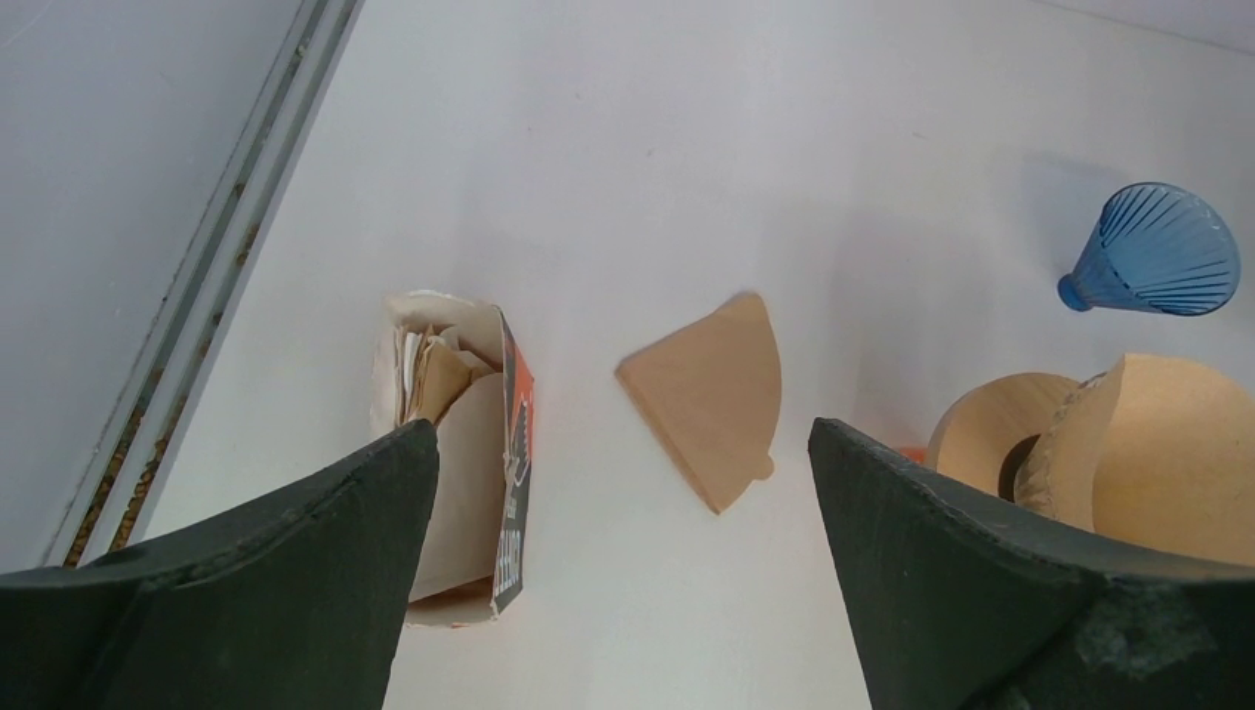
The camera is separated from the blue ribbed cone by 43.7 centimeters.
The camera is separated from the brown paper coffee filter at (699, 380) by 42.6 centimeters.
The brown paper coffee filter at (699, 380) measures 9.7 centimeters across.
